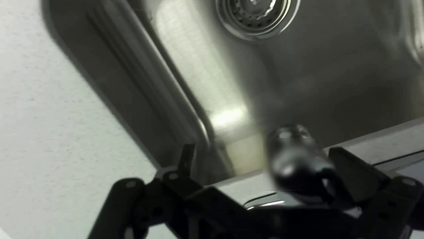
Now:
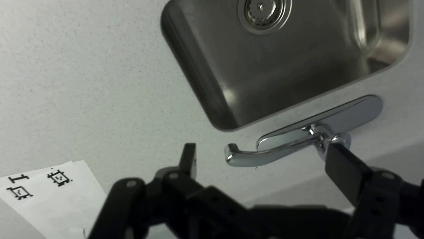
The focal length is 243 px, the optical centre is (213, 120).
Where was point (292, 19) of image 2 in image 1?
[304, 16]
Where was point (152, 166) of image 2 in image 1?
[86, 231]
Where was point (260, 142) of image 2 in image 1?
hidden
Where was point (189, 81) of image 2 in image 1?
[119, 115]
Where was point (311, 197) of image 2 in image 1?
out of view
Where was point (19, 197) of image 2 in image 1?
out of view
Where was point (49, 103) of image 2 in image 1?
out of view
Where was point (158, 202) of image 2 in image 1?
on the gripper
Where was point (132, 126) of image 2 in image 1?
[44, 179]
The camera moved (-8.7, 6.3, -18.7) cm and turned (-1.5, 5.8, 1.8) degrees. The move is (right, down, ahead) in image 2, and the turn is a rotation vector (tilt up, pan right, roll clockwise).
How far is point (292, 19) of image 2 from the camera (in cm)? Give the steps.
Match in image 1: (304, 16)
Lens distortion: small
Without the rotation = (304, 16) rotated by (1.5, -5.8, -1.8) degrees = (274, 9)
Parallax in x = 274 - 292 = -18 px
Pixels from centre = 274 - 213 = 61 px
Depth = (focal length * move right - pixels from centre * move ahead) / parallax = (243 * (-8.7) - 61 * (-18.7)) / (-18) = (-2114.1 - (-1140.7)) / (-18) = -973.4 / (-18) = 54.1 cm
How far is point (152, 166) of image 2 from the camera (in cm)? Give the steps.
Match in image 1: (86, 231)
Lens distortion: small
Without the rotation = (86, 231) rotated by (1.5, -5.8, -1.8) degrees = (58, 234)
Parallax in x = 58 - 152 = -94 px
Pixels from centre = 58 - 213 = -155 px
Depth = (focal length * move right - pixels from centre * move ahead) / parallax = (243 * (-8.7) - (-155) * (-18.7)) / (-94) = (-2114.1 - 2898.5) / (-94) = -5012.6 / (-94) = 53.3 cm
